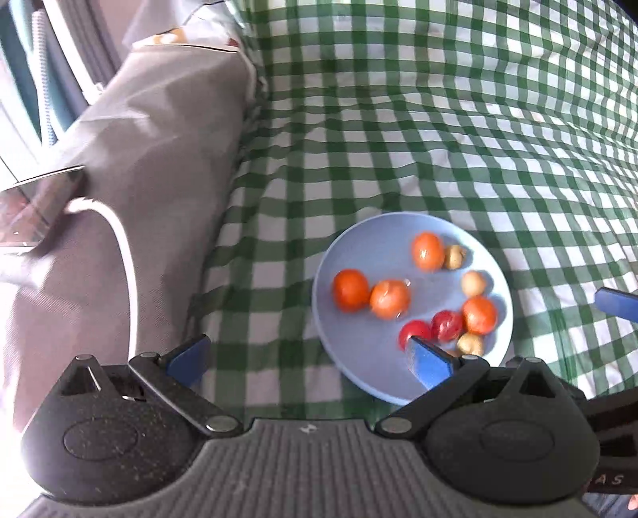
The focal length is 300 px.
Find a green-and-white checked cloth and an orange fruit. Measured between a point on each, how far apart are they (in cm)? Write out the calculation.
Green-and-white checked cloth: pixel (495, 119), depth ≈ 43.4 cm
Orange fruit: pixel (351, 290), depth ≈ 25.0 cm
Offset in the image plane ≈ 43.4 cm
Depth offset = 43.4 - 25.0 = 18.4 cm
Straight-line distance = √(offset in the image plane² + depth offset²) = √(43.4² + 18.4²) = 47.1 cm
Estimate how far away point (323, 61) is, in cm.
45.6
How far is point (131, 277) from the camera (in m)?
0.14
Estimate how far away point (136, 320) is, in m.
0.13
